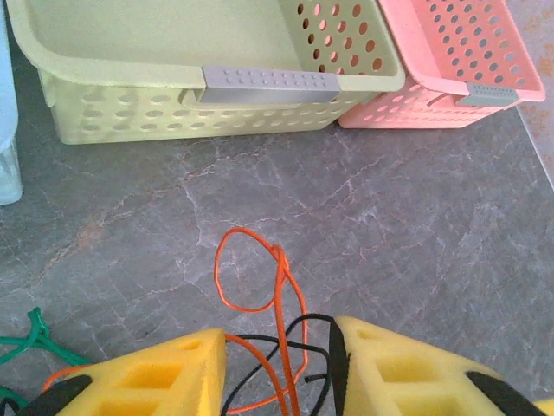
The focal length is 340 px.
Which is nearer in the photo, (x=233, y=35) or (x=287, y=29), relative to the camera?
(x=233, y=35)

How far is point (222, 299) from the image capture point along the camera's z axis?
0.208m

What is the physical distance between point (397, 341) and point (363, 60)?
21.7 cm

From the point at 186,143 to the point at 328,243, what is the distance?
126mm

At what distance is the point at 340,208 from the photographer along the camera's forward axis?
274 millimetres

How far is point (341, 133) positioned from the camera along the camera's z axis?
0.299 m

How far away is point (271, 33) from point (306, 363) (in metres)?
0.260

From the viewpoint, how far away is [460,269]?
323mm

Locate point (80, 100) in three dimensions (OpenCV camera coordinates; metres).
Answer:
(-0.082, -0.047, 0.145)

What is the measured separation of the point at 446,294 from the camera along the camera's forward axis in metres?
0.303

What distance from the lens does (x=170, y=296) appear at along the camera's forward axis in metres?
0.195

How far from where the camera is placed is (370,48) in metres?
0.238

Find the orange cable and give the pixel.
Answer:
[283, 321]

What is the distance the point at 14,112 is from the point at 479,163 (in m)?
0.433

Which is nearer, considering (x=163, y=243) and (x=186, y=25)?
(x=163, y=243)

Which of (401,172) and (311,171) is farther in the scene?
(401,172)

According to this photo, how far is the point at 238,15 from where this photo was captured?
0.277 metres

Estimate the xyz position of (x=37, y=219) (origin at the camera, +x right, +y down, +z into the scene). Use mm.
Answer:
(-122, 6, 176)
